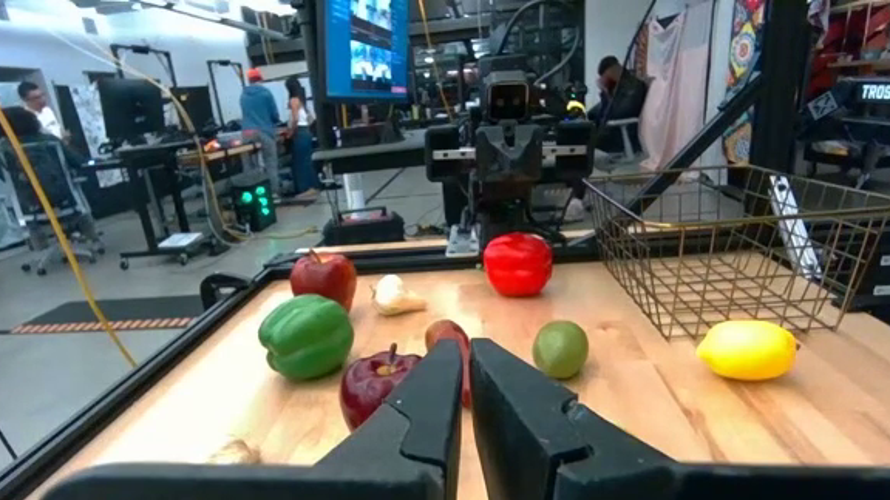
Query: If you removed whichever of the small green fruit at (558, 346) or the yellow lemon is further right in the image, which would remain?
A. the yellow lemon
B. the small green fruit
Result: B
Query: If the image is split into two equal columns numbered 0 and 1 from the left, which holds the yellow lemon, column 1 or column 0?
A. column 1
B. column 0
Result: A
